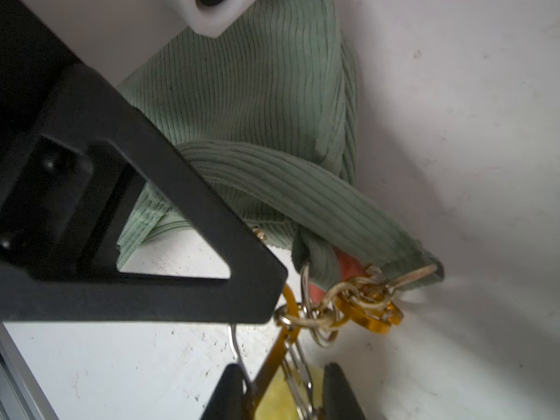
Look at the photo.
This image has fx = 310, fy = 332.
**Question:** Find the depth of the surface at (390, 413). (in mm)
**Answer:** 146

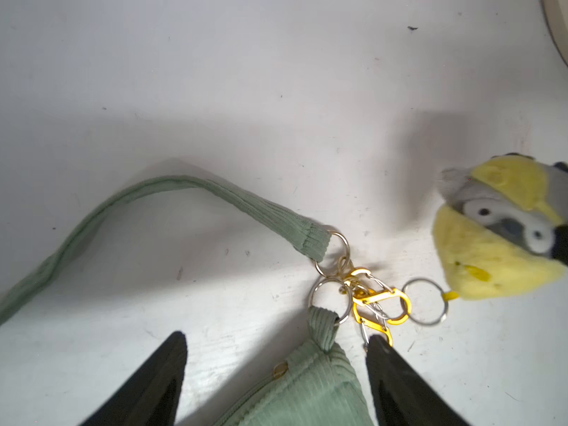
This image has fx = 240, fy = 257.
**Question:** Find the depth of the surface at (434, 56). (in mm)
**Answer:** 219

